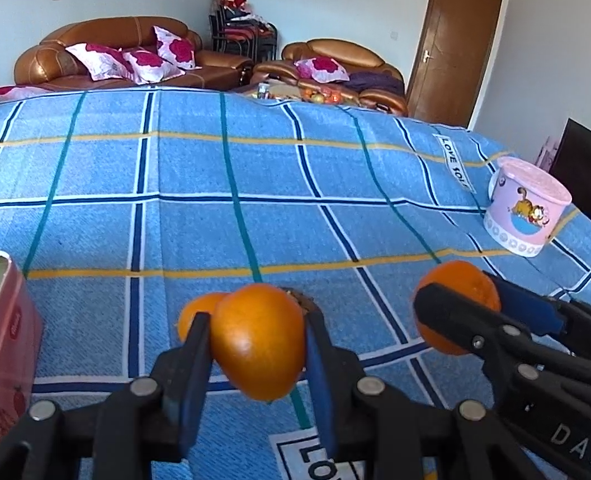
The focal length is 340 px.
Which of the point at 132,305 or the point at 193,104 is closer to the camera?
the point at 132,305

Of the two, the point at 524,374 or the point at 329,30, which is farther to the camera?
the point at 329,30

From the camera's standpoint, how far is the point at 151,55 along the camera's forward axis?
2137 mm

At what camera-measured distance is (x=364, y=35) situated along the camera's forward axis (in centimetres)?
346.6

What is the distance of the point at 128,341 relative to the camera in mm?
158

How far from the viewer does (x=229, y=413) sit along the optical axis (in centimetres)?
14.1

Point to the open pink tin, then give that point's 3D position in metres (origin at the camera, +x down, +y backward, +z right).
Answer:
(3,375), at (0.057, -0.092, -0.116)

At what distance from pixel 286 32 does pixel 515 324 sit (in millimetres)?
4342

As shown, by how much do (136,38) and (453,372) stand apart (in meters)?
3.010

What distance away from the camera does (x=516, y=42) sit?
8.988 feet

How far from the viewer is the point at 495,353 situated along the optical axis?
0.320 feet

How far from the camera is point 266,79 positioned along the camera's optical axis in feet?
9.720

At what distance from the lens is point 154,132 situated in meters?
0.291

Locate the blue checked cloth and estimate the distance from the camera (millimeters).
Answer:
(184,167), 280 millimeters

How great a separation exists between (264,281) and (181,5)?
393.5 cm

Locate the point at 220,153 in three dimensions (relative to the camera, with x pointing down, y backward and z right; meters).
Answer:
(-0.080, -0.305, -0.069)

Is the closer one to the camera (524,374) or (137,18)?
(524,374)

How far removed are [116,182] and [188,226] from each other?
0.079m

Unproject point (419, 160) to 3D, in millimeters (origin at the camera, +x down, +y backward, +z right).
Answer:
(-94, -386, 151)
